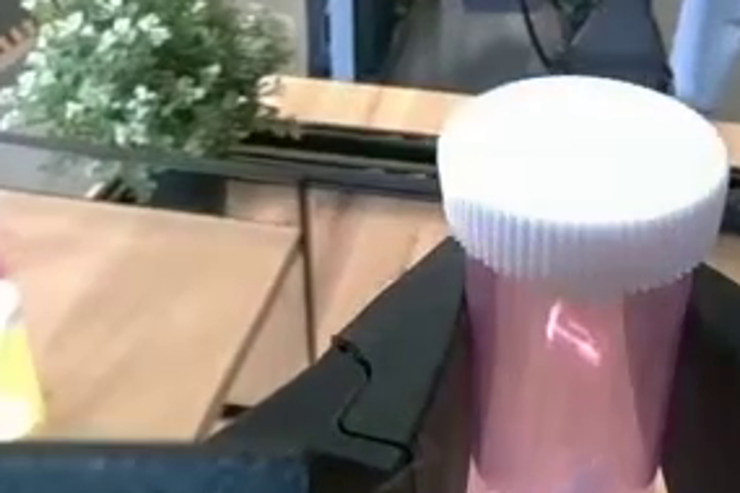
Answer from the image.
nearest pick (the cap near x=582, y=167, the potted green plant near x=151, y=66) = the cap
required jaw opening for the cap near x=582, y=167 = 28 mm
